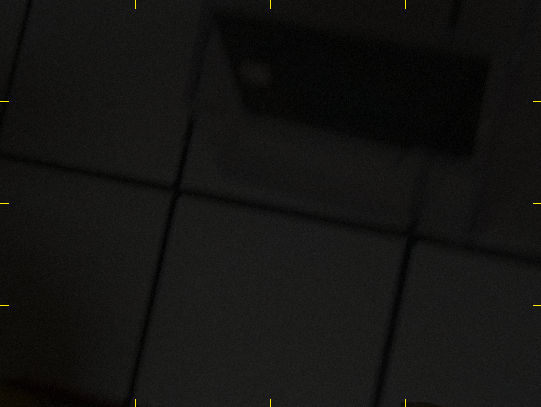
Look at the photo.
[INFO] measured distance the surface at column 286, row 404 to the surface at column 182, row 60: 5.9 inches
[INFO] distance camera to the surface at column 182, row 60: 10.0 inches
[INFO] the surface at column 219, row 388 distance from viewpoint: 9.0 inches
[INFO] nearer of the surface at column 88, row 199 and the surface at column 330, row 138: the surface at column 330, row 138
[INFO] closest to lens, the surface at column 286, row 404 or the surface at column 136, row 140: the surface at column 286, row 404
